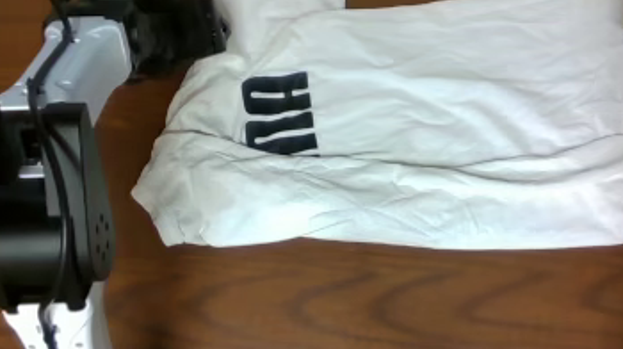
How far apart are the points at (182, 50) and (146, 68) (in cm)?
5.1
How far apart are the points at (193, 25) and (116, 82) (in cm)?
20.7
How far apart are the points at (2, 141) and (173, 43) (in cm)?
33.3
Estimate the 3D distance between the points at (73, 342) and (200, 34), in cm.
40.4
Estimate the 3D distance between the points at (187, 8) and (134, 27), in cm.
15.8
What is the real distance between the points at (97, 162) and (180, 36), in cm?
34.4
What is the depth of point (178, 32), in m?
0.88
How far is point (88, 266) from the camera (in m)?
0.55
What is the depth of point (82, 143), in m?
0.54
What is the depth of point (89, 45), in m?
0.66
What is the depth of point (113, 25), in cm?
69.4
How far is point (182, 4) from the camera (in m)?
0.89
